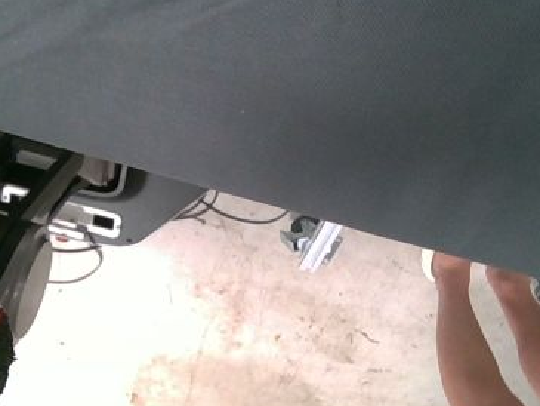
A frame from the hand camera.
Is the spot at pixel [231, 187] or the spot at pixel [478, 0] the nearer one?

spot at pixel [478, 0]

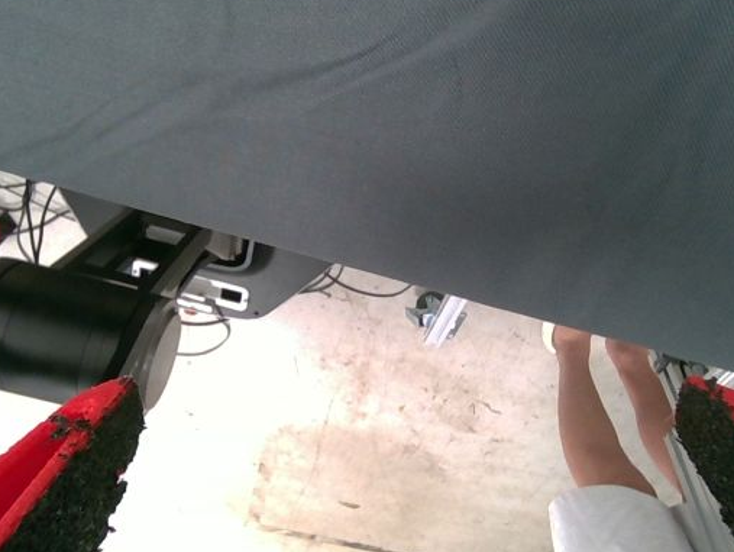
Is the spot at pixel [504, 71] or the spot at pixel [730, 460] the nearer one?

spot at pixel [730, 460]

